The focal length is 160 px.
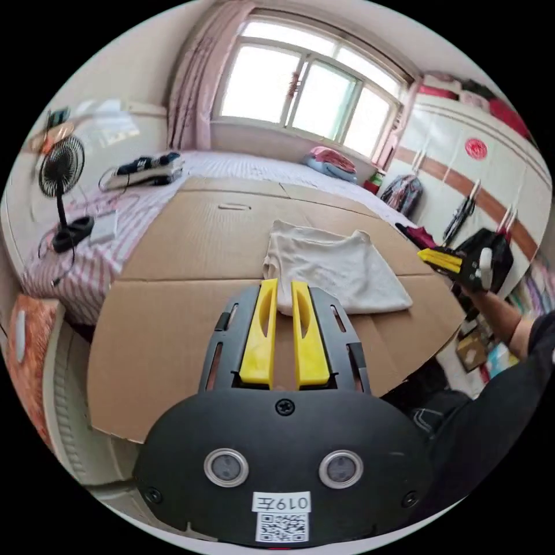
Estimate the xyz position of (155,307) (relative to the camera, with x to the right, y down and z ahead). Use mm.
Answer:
(-260, 53, 280)

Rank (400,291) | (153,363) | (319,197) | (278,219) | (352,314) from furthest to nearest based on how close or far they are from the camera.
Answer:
(319,197) > (278,219) > (400,291) > (352,314) > (153,363)

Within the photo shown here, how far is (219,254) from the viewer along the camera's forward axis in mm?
428

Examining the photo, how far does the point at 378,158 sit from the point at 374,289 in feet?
14.282

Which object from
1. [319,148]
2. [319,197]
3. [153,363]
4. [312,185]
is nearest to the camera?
[153,363]

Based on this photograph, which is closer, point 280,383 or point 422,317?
point 280,383

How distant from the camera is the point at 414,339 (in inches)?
14.59

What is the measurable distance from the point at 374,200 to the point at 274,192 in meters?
1.610

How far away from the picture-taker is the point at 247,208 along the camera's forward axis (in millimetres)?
661

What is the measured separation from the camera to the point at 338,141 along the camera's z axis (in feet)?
8.177

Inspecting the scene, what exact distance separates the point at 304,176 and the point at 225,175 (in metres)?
0.976

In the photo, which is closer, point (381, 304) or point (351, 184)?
point (381, 304)

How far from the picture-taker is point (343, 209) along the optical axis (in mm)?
982

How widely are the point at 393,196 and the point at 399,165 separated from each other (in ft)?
2.758

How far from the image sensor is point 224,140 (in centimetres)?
191.8

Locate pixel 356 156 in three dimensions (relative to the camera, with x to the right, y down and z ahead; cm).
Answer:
(158.6, -256.9, 255.2)

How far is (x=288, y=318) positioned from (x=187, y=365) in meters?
0.216

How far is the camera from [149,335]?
240 mm

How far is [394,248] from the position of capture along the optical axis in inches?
30.73

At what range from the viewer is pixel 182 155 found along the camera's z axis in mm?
1421

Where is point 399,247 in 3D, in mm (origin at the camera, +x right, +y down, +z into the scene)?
(729, -206, 818)

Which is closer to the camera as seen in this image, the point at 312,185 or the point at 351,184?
the point at 312,185

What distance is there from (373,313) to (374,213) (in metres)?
1.205
